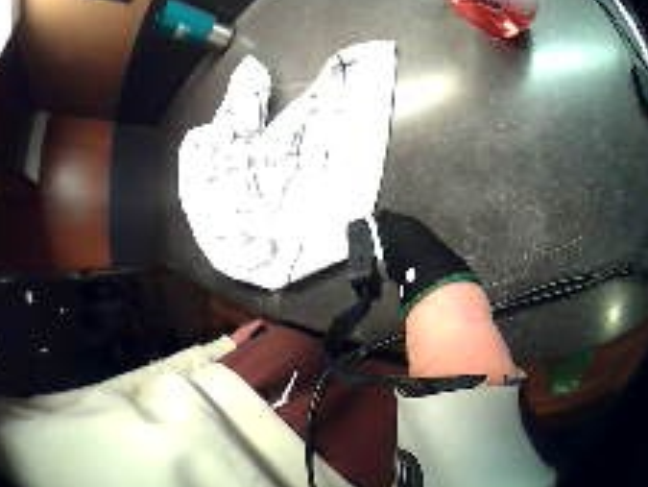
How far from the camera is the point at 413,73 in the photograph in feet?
0.57

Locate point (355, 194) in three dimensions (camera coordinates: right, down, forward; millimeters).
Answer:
(34, -51, 232)

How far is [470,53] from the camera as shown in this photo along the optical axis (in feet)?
0.45

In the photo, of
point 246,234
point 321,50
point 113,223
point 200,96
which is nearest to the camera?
point 321,50

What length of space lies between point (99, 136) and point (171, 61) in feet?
1.80

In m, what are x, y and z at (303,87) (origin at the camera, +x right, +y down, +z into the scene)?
(-0.024, -0.211, 0.256)

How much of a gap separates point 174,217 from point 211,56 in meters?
0.51

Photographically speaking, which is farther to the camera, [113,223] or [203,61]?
[113,223]

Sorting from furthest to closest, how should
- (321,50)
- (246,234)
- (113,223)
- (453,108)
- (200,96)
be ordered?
1. (113,223)
2. (200,96)
3. (246,234)
4. (321,50)
5. (453,108)

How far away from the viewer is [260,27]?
0.941 ft

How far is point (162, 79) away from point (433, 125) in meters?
0.78

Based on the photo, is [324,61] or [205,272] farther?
[205,272]

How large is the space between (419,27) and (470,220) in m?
0.20

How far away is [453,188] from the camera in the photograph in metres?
0.18

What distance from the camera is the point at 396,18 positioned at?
0.16 metres

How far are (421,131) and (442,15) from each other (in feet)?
0.44

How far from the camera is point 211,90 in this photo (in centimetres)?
41.2

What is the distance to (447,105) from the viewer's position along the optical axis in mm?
164

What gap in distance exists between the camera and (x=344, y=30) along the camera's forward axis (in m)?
0.20

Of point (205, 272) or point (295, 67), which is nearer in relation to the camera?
point (295, 67)

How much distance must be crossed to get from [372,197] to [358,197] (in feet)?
0.05

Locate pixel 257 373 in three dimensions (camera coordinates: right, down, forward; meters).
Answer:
(-0.093, 0.200, 0.311)

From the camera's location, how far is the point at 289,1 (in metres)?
0.24
